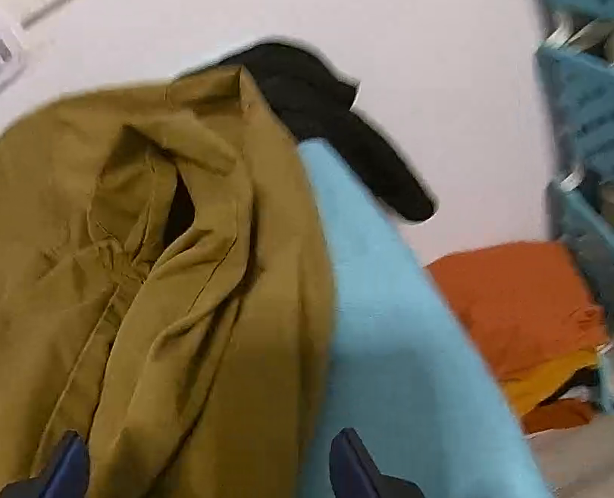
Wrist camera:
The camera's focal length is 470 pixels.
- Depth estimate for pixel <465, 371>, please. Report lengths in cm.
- That's 13.9 cm.
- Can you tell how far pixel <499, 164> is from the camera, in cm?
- Close to 62.4 cm.
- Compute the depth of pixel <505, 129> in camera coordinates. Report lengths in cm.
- Maybe 59.7 cm.
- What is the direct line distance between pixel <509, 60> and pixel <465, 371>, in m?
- approx 0.547 m
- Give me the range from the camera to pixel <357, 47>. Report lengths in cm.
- 50.9 cm or so.
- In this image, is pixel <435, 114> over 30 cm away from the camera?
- yes
